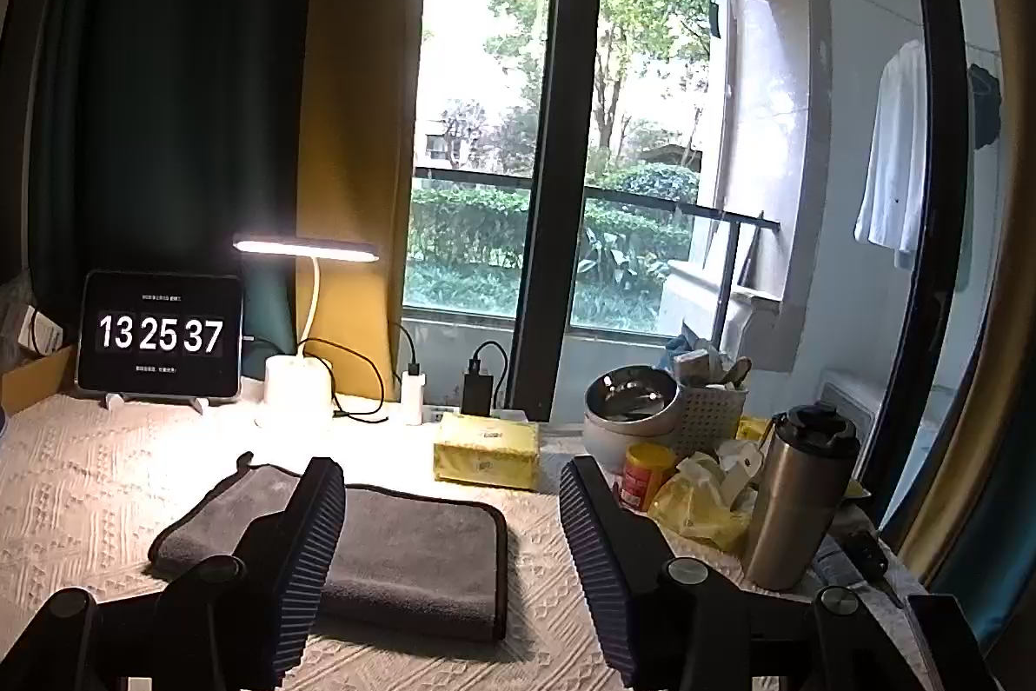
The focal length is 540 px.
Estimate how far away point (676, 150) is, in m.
2.301
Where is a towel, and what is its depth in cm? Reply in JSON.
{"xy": [417, 564], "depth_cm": 43.8}
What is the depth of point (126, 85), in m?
0.648
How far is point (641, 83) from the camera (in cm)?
219.4
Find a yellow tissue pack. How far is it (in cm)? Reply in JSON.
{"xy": [475, 450], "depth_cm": 59.4}
